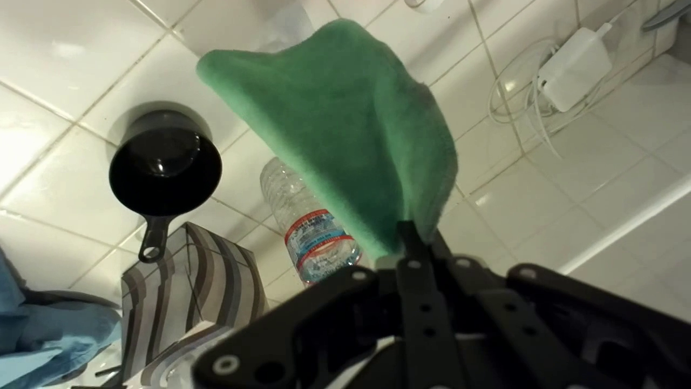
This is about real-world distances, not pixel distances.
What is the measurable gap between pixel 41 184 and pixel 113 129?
8.6cm

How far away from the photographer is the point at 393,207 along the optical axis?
0.16 metres

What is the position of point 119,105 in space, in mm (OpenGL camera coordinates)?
(-194, 78, -336)

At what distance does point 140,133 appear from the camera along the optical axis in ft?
1.05

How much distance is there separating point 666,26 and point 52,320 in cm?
85.4

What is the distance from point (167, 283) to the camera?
40.6 cm

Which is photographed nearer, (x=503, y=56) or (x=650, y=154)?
(x=503, y=56)

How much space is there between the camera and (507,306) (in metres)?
0.10

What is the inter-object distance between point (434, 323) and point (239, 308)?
363 millimetres

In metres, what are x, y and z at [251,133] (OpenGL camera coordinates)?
(-0.100, 0.065, -0.407)

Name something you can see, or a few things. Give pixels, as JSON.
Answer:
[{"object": "towel", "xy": [335, 108]}]

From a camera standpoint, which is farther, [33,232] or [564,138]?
[564,138]

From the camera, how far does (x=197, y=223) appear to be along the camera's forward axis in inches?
18.20

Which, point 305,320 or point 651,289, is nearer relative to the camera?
point 305,320

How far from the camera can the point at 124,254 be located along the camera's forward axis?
0.45 m

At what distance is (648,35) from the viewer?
1.809 ft

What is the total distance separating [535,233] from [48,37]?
0.58m

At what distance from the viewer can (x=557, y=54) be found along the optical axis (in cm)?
49.7
